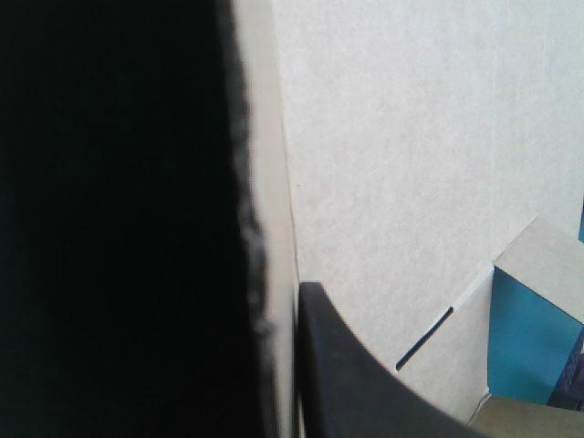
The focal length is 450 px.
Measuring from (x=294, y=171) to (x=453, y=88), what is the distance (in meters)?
0.12

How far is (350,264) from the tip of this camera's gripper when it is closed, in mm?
63

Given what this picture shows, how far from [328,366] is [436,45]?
0.574 feet

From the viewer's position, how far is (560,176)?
407mm

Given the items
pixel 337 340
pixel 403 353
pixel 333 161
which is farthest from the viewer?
pixel 403 353

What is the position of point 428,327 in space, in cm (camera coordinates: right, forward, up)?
(7.4, 24.0, -6.9)

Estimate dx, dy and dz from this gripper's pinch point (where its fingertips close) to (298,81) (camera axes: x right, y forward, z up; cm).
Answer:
(0.2, 2.4, 6.8)

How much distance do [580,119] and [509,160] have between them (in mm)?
196

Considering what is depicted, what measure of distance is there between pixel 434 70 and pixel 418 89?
0.056 ft

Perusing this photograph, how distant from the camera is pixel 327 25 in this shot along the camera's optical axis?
0.496 feet

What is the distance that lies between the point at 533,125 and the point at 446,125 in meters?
0.14

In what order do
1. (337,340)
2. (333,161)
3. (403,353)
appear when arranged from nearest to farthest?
(337,340) → (333,161) → (403,353)

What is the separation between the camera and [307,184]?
0.503ft

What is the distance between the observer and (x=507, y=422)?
0.30 m

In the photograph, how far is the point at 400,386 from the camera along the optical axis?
71 millimetres

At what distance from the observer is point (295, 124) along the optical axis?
0.476 feet

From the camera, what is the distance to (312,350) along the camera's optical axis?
0.08 metres

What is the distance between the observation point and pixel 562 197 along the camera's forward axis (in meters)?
0.42

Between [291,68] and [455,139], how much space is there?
128 millimetres

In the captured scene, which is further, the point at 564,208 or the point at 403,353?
the point at 564,208

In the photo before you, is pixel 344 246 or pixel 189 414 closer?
pixel 189 414

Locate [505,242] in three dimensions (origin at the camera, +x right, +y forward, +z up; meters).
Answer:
(0.151, 0.317, -0.032)

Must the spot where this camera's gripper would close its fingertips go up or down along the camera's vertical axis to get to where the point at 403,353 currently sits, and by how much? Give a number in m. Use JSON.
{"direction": "down", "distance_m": 0.045}

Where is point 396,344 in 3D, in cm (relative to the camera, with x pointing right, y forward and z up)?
(5.1, 21.6, -7.0)

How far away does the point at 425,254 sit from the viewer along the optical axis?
0.23m

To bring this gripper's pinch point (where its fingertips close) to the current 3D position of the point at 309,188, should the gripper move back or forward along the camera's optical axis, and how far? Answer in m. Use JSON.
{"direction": "forward", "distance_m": 0.034}
